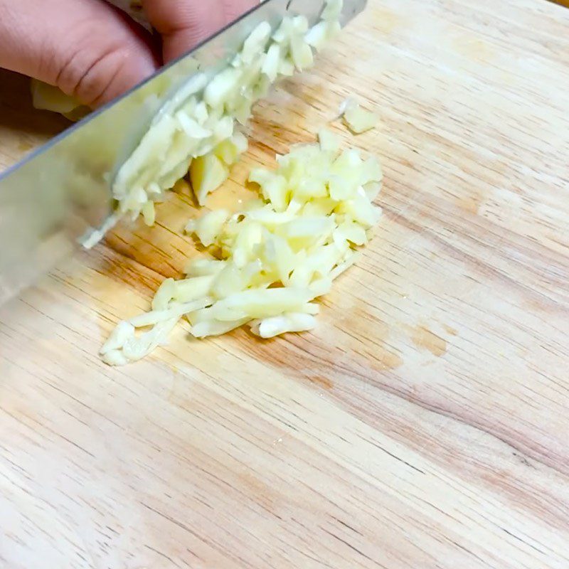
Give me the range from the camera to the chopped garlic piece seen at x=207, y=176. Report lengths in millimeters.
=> It's about 253 mm away.
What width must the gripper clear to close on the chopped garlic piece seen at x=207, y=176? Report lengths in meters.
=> It's about 0.008 m across.
